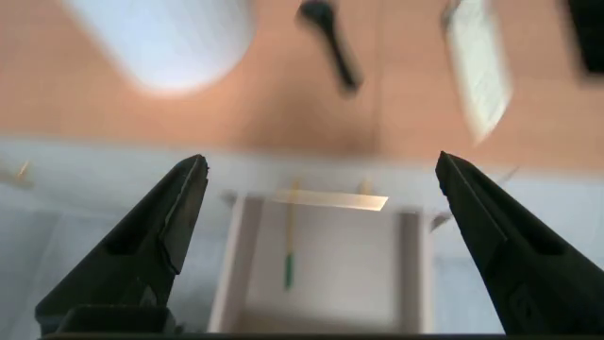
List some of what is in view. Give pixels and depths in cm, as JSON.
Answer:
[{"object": "open drawer", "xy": [327, 256], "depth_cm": 64.3}, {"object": "table", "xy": [282, 104], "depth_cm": 33.0}]

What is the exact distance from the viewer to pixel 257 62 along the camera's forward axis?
13.95 inches

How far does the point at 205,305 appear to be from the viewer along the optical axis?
0.992 meters

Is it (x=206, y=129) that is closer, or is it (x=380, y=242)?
(x=206, y=129)

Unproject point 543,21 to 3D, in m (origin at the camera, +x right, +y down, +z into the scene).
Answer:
(0.279, -0.171, 0.352)

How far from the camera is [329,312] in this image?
1.991ft

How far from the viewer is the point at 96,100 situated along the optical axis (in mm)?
355

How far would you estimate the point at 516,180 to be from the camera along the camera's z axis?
1.108 ft

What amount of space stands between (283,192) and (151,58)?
0.257 metres

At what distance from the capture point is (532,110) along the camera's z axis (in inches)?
12.01

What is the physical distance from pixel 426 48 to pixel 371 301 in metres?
0.472

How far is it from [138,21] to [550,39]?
1.371ft

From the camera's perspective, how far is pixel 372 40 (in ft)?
1.174

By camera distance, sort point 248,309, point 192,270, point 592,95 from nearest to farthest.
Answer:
point 592,95
point 248,309
point 192,270

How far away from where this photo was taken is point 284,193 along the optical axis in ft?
1.544

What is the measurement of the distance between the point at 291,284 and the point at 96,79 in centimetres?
48.9

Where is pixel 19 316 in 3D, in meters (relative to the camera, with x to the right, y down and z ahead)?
(-0.946, 0.496, 1.033)

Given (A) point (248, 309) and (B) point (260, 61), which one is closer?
(B) point (260, 61)
